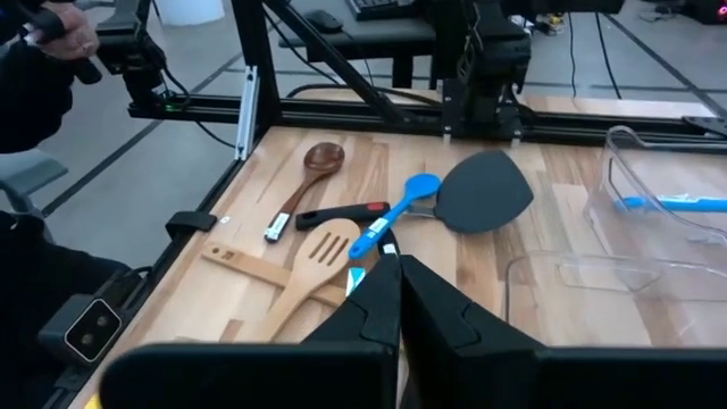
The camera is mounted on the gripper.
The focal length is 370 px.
### Is it the spot at (643, 218) or the spot at (262, 340) that's closer to the camera?
spot at (262, 340)

### How much more depth does the spot at (209, 22) have than the spot at (601, 300)? (Unit: mm) Just the number.
3633

### So how far away from us is the spot at (237, 288) in this picture? (Unit: mm) Just the number.
396

### For this image, determine the depth of the spot at (207, 71). (Unit: mm) Just the number.
3031

### distance from camera to the spot at (460, 251)? (Unit: mm) Just the number.
427

### Could you work out the distance between the spot at (209, 22) and the spot at (262, 340)? (Unit: mm) Just the number.
4519

### Can you estimate how far the spot at (207, 71) is from the spot at (237, 288)? (Unit: mm) Just the number.
3115

